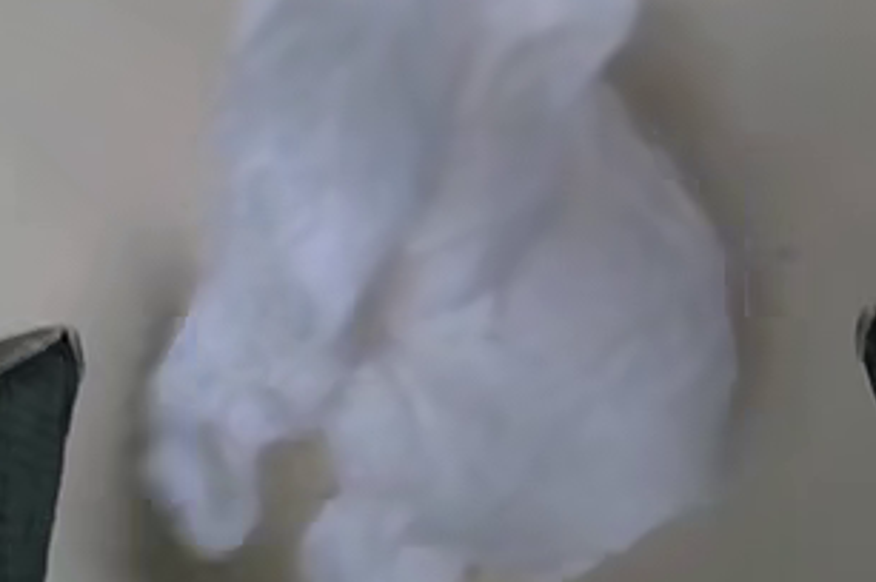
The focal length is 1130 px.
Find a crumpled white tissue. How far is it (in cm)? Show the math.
Position in the image: (452, 343)
Edge pixels: (168, 341), (673, 169)
Span in the image = √((673 - 168)² + (341 - 169)²) = 533 px
True span ≈ 5.5 cm
Depth = focal length · true span / span in the image = 1130 · 5.5 / 533 = 11.7 cm
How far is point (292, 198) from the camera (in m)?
0.104
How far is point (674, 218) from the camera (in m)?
0.114
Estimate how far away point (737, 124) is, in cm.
12.6
